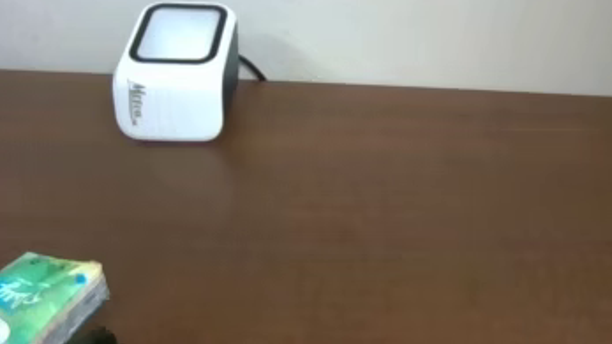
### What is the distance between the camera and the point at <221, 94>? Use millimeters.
502 mm

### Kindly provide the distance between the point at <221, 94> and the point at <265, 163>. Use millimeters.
72 mm

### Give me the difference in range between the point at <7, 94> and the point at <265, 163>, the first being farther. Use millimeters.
126 mm

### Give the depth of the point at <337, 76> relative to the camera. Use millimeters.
627 mm

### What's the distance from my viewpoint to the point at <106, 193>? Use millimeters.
454 mm

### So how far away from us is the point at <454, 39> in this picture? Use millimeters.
585 mm

